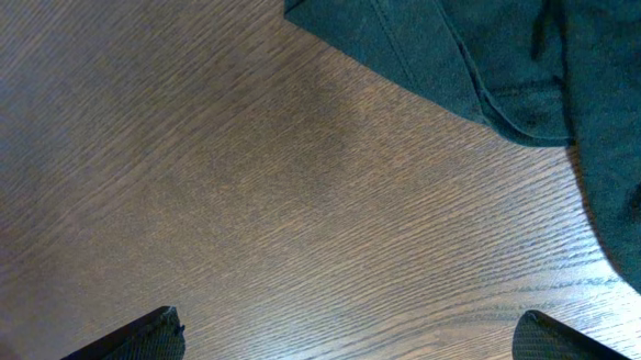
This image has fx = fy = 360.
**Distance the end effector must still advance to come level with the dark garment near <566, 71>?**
approx. 8.7 cm

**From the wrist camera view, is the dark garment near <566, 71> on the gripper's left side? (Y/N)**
N

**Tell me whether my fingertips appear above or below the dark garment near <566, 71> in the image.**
below

